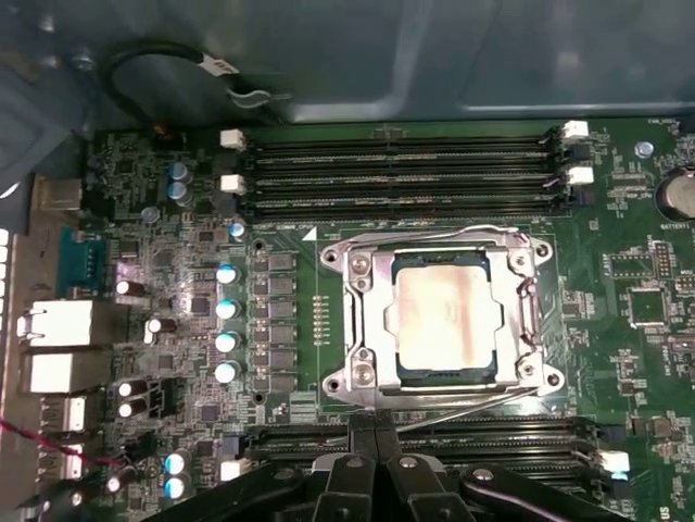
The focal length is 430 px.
What's the camera depth reading for the cpu cover located at [369, 315]? Tell me briefly.
Answer:
182 mm or so.
Tell me if pixel [402, 194] is nearer to the camera than 400 mm. Answer yes or no.
Answer:
Yes
Are the camera and pixel [302, 261] more than 400 mm apart? Answer yes or no.
Answer:
No
How far does the camera sit from pixel [689, 264]? Tell me briefly.
Answer:
Roughly 191 mm.
Estimate how far from the lens pixel [76, 457] is. Tell me briefly.
Answer:
Approximately 166 mm.
Would you say pixel [202, 474] sits under 400 mm away from the camera? Answer yes or no.
Answer:
Yes
